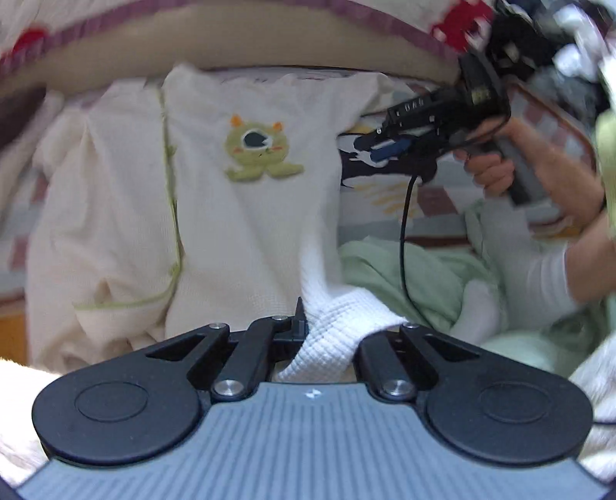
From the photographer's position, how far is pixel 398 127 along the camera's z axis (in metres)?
0.275

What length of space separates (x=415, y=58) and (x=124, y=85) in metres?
0.713

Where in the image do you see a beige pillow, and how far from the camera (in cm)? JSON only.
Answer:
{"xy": [231, 42], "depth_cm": 50.1}

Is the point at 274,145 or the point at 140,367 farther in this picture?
the point at 274,145

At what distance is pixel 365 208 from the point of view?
1.245 feet

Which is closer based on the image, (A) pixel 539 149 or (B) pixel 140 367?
(B) pixel 140 367

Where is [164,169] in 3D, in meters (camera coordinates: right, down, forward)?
(-0.204, -0.106, 0.356)

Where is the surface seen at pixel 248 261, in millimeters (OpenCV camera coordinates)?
(-66, 17, 299)

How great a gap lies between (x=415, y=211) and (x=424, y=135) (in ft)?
0.436

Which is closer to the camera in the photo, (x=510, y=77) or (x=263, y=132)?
(x=263, y=132)

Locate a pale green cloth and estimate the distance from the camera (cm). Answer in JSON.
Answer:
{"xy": [416, 277], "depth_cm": 29.6}

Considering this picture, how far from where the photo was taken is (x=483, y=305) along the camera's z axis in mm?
265

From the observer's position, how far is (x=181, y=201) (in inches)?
13.32

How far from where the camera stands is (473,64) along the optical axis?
0.214 m

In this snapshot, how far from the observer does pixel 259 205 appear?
0.351 meters

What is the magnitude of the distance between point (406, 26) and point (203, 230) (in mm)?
676

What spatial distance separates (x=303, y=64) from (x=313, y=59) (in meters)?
0.027

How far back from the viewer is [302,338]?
0.100 metres

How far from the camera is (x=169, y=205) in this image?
329 mm
